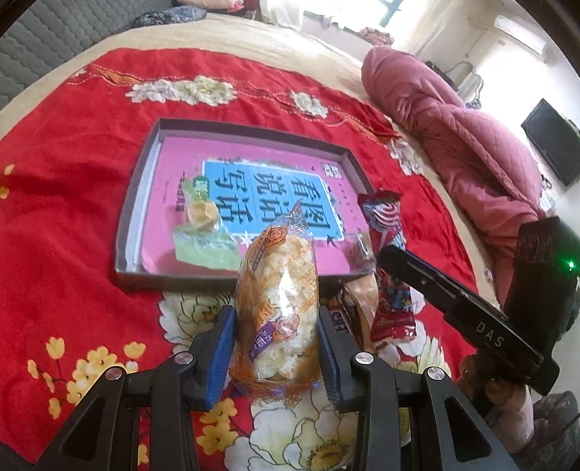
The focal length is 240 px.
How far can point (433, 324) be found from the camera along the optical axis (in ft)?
0.850

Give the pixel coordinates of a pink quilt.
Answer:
(458, 138)

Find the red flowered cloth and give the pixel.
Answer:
(66,146)

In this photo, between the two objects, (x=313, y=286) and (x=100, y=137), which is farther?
(x=100, y=137)

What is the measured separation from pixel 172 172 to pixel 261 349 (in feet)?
0.778

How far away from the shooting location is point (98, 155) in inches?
8.17

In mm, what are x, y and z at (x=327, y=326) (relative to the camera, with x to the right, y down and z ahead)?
(16, 39, 98)

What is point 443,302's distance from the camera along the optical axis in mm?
122

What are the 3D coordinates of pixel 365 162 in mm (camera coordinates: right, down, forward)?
(142, -138, 424)

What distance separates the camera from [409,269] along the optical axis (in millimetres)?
149

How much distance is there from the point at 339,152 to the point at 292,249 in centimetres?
31.5

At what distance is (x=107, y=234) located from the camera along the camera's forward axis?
180 mm

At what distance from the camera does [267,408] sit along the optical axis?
15.3cm

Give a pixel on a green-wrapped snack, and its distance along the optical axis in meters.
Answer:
[203, 224], 0.200 meters

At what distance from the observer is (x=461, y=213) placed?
21.99 inches

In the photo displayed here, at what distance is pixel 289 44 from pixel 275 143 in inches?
37.38

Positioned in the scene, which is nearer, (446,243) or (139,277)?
(139,277)

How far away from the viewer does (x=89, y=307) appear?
0.134 metres

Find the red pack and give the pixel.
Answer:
(386, 232)

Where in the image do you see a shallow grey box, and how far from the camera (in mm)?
[141,166], 214 mm

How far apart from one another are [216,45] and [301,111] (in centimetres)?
46.1

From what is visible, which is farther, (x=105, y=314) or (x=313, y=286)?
(x=105, y=314)
